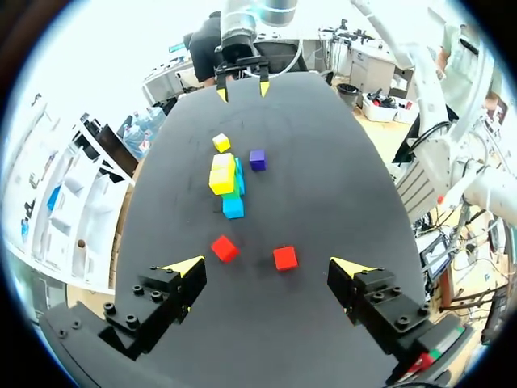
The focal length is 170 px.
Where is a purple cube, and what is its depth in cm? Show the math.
Position in the image: (257, 155)
Endpoints: (257, 149), (257, 170)
Size in the image = 170 − 149 = 21 px
Real size ≈ 4.4 cm
Distance from the camera = focal length × real size / size in the image = 170 × 4.4 / 21 = 35.6 cm
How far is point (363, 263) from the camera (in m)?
0.238
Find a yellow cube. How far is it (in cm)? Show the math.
Position in the image: (221, 181)
Endpoints: (221, 168), (221, 194)
Size in the image = 194 − 168 = 26 px
Real size ≈ 4.0 cm
Distance from the camera = focal length × real size / size in the image = 170 × 4.0 / 26 = 26.2 cm
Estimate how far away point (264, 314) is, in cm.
22.1
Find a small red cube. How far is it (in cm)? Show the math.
Position in the image: (286, 260)
Endpoints: (274, 260), (295, 256)
Size in the image = √((295 − 274)² + (260 − 256)²) = 21 px
Real size ≈ 3.1 cm
Distance from the camera = focal length × real size / size in the image = 170 × 3.1 / 21 = 25.1 cm
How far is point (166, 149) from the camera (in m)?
0.456
